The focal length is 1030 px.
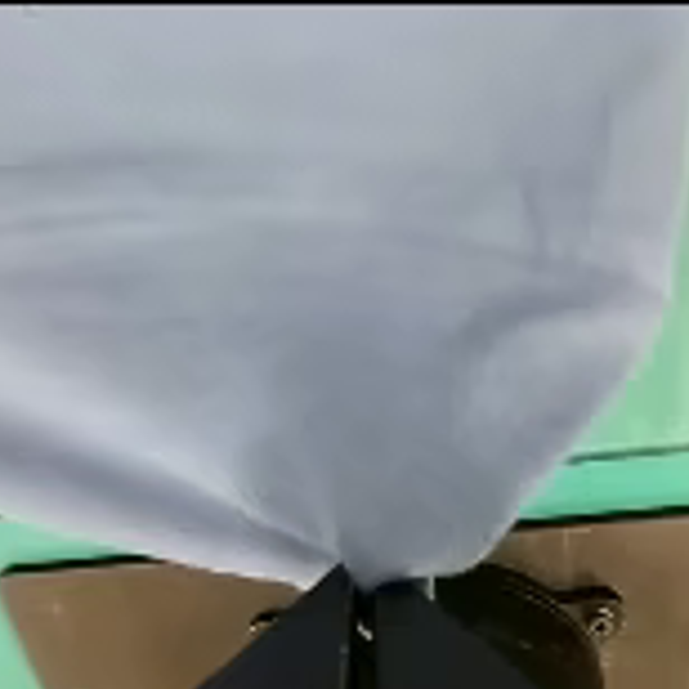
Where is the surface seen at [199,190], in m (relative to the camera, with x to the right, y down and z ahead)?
(-0.037, -0.040, 0.267)

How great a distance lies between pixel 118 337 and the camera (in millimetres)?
280

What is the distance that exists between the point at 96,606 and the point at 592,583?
0.525 ft

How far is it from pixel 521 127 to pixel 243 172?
0.227ft

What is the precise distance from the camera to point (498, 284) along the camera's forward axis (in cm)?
26.7

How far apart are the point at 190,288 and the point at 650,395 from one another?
13.0 centimetres

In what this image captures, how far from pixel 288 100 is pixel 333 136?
14 mm

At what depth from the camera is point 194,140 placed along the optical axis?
263mm

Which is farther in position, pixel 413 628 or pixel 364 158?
pixel 364 158

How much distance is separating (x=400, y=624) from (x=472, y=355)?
0.456 ft

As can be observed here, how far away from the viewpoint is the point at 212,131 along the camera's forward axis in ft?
0.857

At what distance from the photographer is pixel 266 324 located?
276 mm

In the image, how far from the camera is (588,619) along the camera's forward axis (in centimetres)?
31.0

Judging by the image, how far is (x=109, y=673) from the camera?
347 millimetres

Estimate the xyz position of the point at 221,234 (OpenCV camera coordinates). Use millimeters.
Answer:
(-32, -28, 270)

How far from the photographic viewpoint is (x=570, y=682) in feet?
0.964

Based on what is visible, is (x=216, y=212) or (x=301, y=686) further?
(x=216, y=212)

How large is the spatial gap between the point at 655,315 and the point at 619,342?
11mm

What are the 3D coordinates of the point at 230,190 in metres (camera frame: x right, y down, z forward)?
(-0.029, -0.039, 0.266)

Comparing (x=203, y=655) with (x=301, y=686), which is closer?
(x=301, y=686)

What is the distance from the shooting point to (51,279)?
27.5cm
